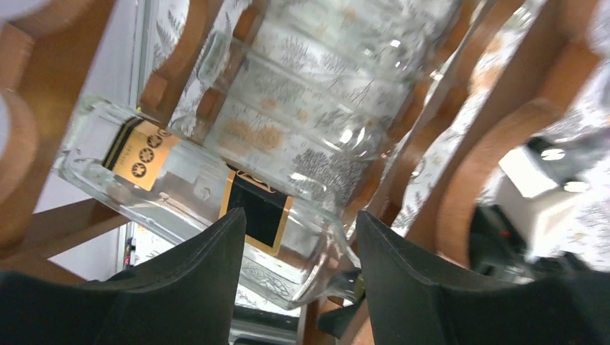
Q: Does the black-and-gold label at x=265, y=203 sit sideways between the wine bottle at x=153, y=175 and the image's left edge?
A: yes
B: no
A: B
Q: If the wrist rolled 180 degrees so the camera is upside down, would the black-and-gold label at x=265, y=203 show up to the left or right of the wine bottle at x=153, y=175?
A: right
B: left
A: B
